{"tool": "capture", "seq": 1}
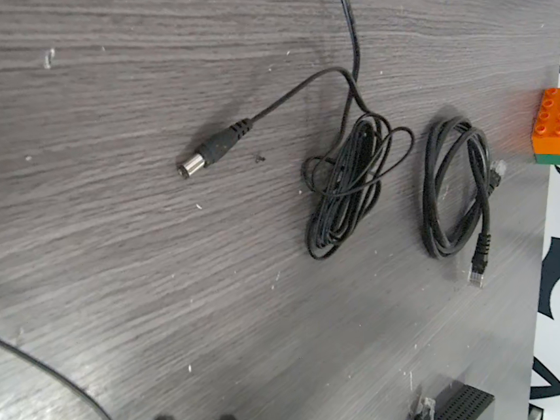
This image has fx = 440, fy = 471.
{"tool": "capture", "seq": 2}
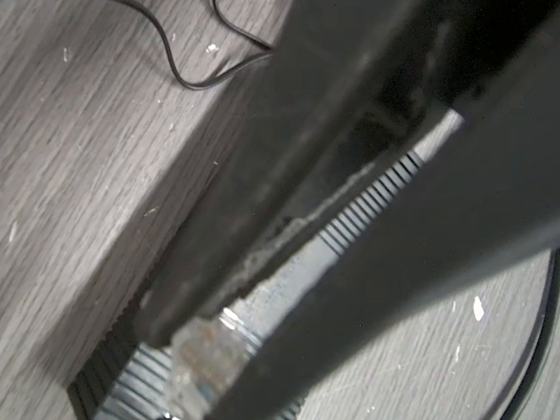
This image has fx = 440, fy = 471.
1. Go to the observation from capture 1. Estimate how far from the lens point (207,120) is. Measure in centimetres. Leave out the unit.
17.1
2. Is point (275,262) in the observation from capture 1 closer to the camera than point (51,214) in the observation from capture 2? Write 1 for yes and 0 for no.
0
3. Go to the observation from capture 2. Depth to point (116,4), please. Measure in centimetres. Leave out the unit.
14.1
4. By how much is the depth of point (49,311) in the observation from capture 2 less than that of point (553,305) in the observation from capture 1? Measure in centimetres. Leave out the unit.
60.2
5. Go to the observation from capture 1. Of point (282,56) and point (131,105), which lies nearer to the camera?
point (131,105)
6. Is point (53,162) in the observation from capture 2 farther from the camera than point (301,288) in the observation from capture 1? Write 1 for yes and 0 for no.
0
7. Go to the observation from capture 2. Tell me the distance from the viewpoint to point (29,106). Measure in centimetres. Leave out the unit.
12.6
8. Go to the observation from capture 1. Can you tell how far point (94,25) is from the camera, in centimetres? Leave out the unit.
12.8
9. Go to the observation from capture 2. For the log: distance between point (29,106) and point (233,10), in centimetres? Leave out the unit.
8.3
